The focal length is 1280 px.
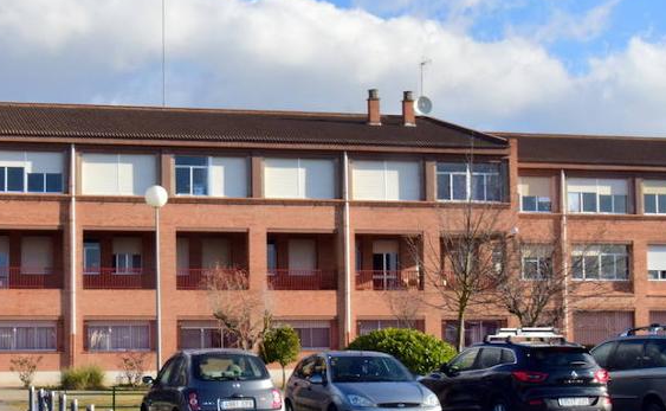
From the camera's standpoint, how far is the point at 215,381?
18617 millimetres

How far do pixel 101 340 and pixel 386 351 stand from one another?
818 inches

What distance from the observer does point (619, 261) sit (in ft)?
189

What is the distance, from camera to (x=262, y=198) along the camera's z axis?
166 ft

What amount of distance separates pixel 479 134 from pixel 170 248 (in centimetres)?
1449

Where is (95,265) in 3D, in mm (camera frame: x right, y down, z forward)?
(-9727, 2469, 51598)

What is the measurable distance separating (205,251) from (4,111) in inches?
404

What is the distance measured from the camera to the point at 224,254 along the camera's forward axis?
52.5 m

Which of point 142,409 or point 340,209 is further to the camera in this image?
point 340,209

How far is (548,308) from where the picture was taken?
4694cm

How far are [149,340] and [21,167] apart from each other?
8311mm

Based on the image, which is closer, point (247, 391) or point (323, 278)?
point (247, 391)

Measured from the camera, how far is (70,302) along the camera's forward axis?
48.1 metres

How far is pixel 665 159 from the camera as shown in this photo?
199 ft

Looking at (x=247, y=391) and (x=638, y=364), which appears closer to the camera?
(x=247, y=391)

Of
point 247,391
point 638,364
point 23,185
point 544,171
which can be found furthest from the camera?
point 544,171

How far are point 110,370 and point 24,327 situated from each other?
12.3 feet

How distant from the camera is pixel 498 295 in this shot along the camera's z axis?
44201 millimetres

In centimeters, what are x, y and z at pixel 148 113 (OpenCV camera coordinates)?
(-796, -399, 5471)

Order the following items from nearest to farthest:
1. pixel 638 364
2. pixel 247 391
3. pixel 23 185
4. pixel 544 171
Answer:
pixel 247 391 < pixel 638 364 < pixel 23 185 < pixel 544 171

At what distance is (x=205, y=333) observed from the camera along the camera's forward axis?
50176 millimetres

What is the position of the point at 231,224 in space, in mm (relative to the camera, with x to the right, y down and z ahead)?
(-4008, 746, 50126)

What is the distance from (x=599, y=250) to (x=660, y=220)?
3900mm
